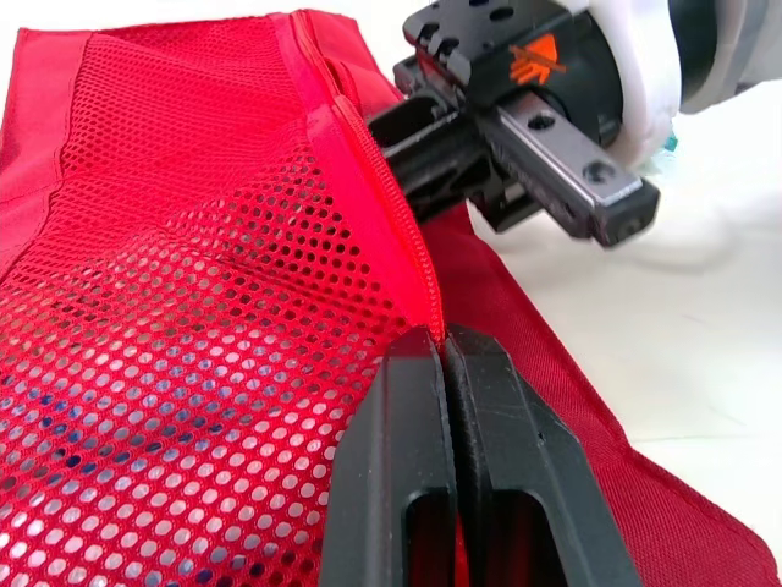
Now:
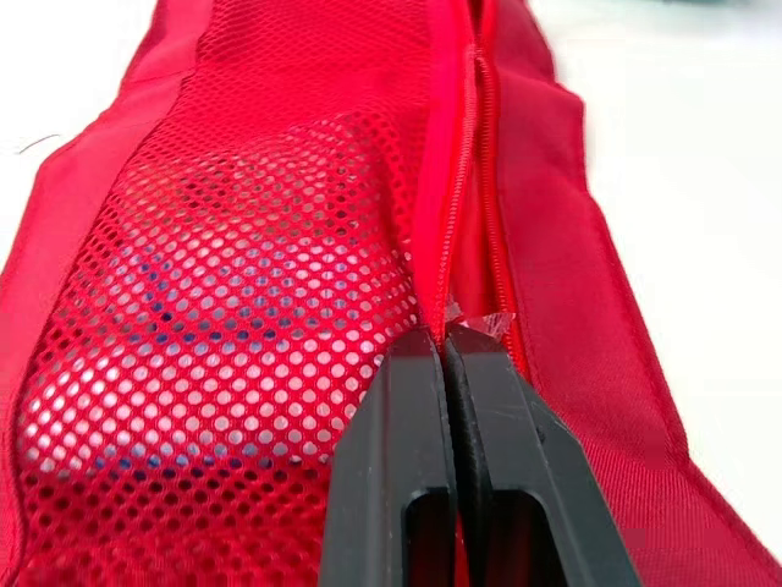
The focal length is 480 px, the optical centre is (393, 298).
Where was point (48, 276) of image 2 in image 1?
out of view
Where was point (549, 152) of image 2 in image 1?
hidden
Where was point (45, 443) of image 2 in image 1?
out of view
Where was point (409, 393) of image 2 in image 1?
on the gripper
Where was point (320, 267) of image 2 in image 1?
moved
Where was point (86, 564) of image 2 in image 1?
out of view
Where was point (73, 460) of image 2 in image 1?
out of view
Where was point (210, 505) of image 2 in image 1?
out of view
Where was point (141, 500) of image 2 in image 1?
out of view
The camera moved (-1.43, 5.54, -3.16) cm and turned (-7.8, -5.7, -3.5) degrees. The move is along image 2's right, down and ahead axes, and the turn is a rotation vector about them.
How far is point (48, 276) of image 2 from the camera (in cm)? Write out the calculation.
In image 1: out of view, so can't triangulate
Estimated depth ≈ 12.1 cm
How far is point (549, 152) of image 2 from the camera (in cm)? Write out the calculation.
In image 1: hidden, so can't triangulate
Estimated depth ≈ 16.0 cm
